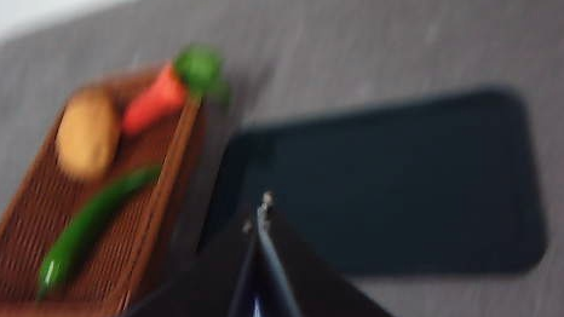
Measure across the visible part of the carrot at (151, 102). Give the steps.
Physical size: about 3.5 cm
Edge pixels: (142, 93), (165, 115)
Apparent size = sqrt((165 - 142)^2 + (115 - 93)^2) = 32 px
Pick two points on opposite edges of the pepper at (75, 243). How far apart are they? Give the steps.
Physical size: about 14.4 cm
Edge pixels: (39, 285), (142, 167)
Apparent size = sqrt((142 - 39)^2 + (285 - 167)^2) = 157 px
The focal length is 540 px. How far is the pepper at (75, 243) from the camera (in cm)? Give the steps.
Depth = focal length * physical size / apparent size = 540 * 14.4 / 157 = 49.5 cm
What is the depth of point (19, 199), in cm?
55.1
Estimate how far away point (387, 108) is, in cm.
48.4
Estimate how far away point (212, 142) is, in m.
0.57
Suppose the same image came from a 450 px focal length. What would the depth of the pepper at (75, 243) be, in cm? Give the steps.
Depth = focal length * physical size / apparent size = 450 * 14.4 / 157 = 41.3 cm
